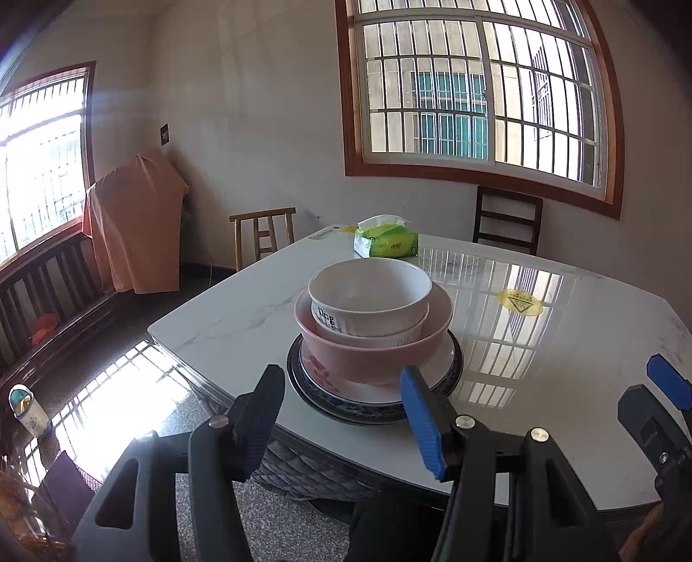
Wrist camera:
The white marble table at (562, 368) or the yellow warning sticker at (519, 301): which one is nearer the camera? white marble table
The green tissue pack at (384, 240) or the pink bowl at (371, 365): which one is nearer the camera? pink bowl
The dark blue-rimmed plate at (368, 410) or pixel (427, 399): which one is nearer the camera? pixel (427, 399)
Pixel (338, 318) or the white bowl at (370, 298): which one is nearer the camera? pixel (338, 318)
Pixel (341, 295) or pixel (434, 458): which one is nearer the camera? pixel (434, 458)
